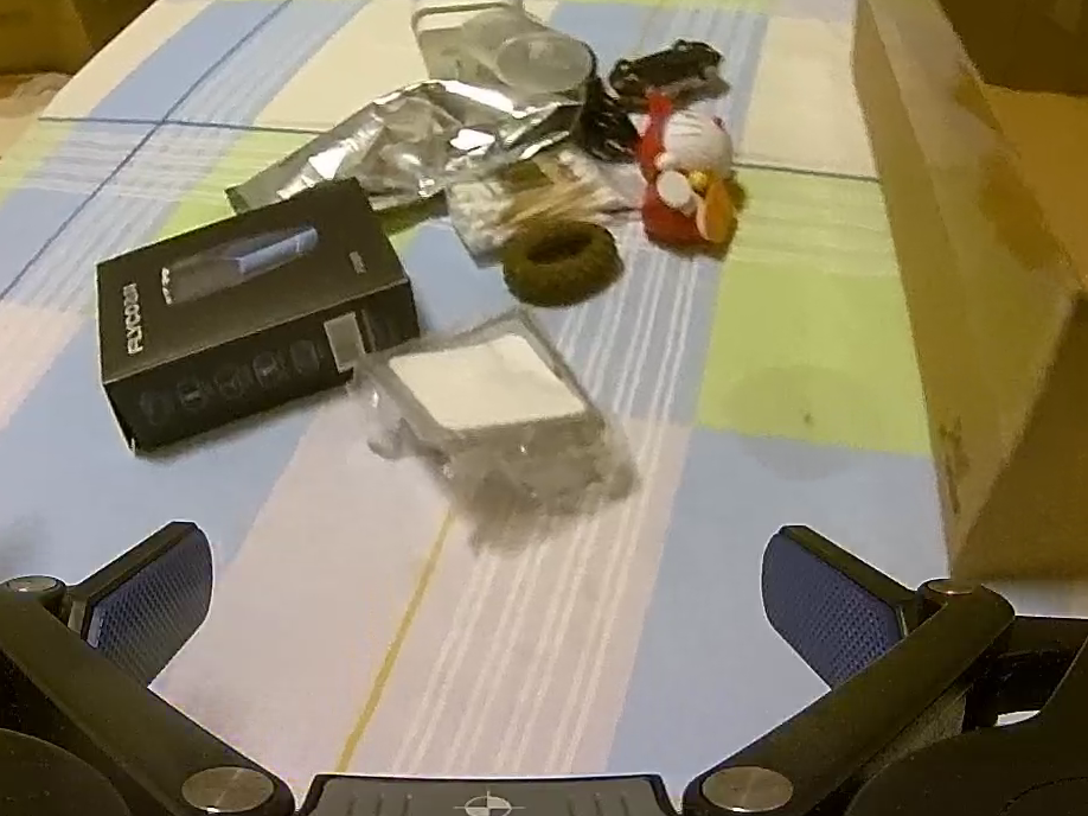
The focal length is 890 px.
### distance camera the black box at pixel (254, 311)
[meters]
0.332m

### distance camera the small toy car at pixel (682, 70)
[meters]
0.471m

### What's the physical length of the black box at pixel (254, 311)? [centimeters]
12.3cm

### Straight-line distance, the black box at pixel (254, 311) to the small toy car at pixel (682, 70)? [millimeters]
276mm

